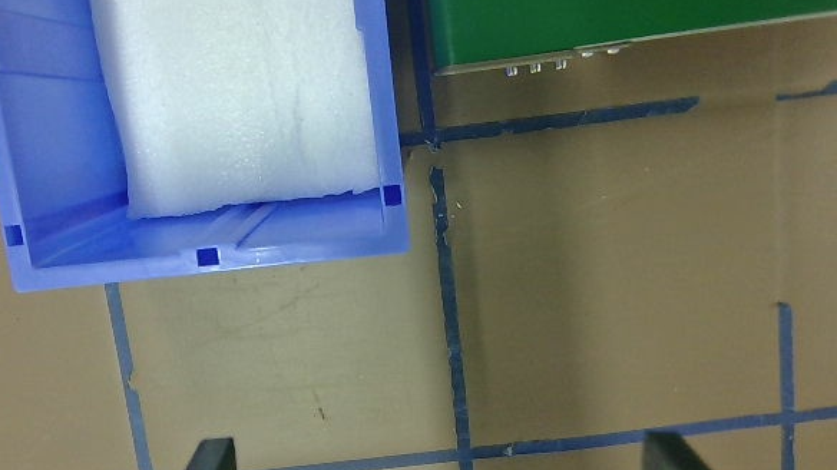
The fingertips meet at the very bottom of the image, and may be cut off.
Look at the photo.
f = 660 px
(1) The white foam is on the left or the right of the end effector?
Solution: left
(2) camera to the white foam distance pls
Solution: 400 mm
